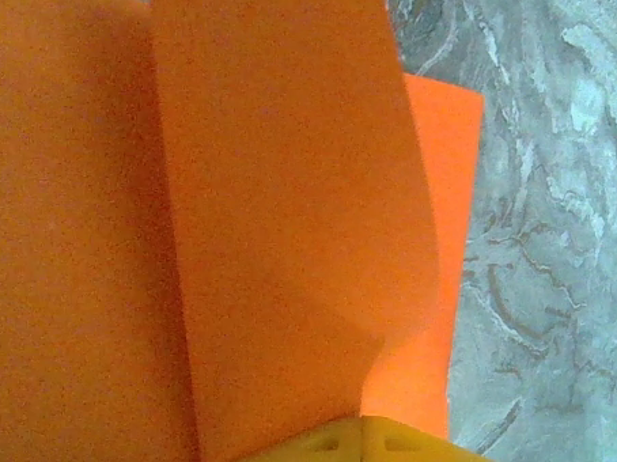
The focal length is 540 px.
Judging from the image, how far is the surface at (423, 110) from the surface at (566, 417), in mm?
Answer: 138 mm
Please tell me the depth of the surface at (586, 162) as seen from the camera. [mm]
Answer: 150 mm
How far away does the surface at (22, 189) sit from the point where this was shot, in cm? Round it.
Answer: 5 cm
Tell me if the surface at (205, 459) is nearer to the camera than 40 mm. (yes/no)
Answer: No
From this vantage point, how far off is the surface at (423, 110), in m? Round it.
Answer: 0.09 m
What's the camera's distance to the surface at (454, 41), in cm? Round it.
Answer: 10 cm
